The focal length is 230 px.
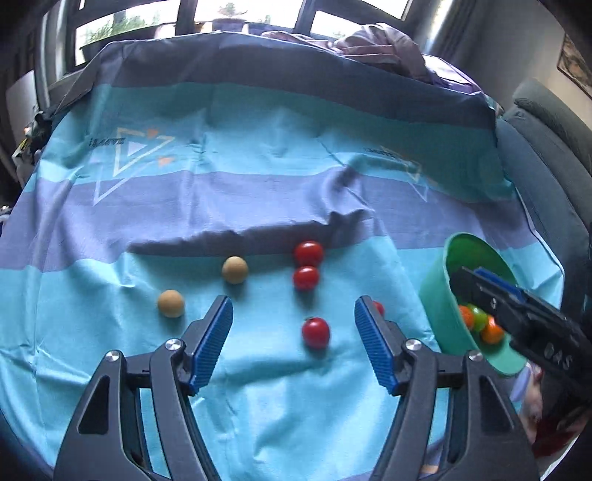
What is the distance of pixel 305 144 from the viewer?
412 millimetres

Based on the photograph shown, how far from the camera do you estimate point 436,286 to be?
0.202 meters

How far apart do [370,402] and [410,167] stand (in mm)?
499

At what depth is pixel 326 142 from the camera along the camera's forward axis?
1.437 feet

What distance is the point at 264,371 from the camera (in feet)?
0.564

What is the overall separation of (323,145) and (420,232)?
248 millimetres

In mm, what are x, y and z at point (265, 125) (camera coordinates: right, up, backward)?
(-59, 225, -396)

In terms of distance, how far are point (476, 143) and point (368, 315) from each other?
727 mm

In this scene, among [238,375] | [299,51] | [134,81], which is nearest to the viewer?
[238,375]

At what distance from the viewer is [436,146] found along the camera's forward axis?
1.698ft

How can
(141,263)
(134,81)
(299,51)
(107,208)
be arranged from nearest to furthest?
(141,263) → (107,208) → (134,81) → (299,51)

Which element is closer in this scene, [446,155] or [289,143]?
[289,143]

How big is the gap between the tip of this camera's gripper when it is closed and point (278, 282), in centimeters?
10.6

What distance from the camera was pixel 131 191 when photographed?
253 mm

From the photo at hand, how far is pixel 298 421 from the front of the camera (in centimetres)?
14.8

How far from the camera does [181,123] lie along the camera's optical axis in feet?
1.153

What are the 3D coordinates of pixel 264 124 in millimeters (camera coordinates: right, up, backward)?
(-62, 229, -397)

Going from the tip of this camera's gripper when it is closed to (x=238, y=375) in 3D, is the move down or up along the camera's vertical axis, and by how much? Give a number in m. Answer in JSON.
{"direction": "down", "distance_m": 0.077}

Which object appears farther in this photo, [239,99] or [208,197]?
[239,99]

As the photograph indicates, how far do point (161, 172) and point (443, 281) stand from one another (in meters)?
0.389

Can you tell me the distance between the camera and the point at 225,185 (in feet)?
0.975

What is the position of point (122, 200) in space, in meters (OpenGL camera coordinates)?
(-0.239, 0.057, -0.240)

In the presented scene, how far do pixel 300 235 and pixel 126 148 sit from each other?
35.5 cm

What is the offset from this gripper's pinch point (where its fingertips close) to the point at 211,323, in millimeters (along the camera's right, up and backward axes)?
(-36, 0, 42)

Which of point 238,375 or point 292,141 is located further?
point 292,141

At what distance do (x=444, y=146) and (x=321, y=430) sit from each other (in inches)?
27.66

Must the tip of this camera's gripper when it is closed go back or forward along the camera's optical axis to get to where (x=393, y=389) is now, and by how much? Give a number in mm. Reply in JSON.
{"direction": "back", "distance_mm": 71}
